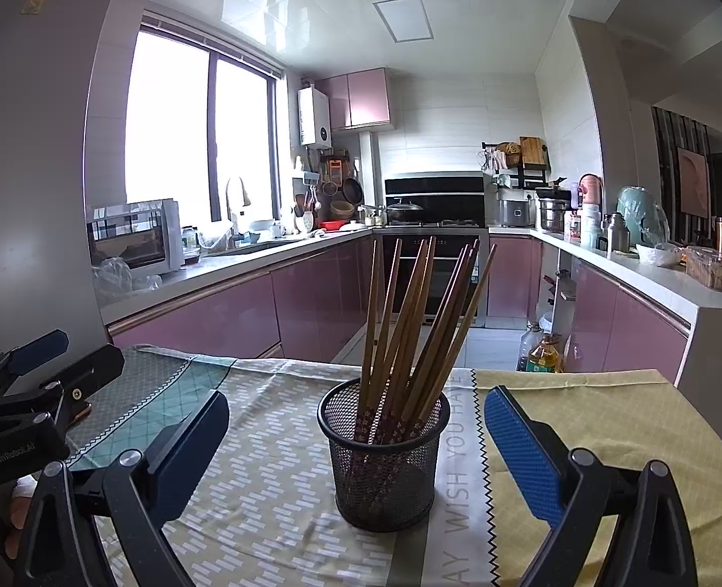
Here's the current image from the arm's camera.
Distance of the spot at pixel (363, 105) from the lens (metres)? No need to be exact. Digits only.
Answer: 2.5
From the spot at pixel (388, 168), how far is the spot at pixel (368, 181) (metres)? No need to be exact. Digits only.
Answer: 0.2
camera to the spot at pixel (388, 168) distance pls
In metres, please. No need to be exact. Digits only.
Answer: 2.8
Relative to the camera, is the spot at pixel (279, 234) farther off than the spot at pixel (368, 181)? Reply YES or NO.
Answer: NO
